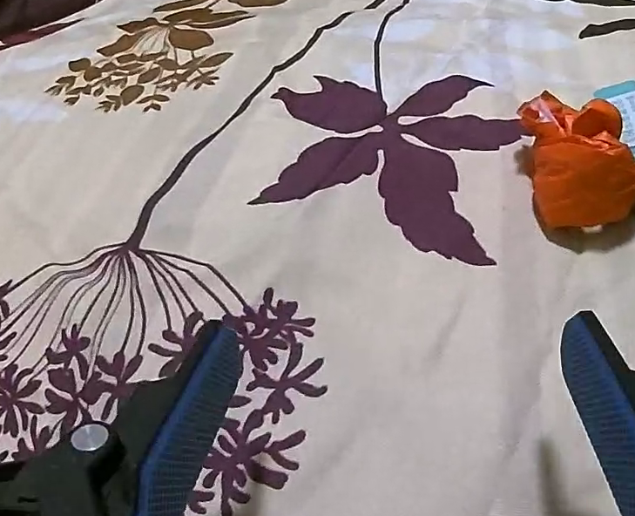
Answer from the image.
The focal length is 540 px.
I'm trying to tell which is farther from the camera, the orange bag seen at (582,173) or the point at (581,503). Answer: I'd go with the orange bag seen at (582,173).
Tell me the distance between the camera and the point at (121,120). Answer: About 279 millimeters.
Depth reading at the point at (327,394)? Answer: 159 millimeters, roughly.
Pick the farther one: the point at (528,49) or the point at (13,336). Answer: It would be the point at (528,49).
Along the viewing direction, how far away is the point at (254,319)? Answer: I'd say 180 millimeters.
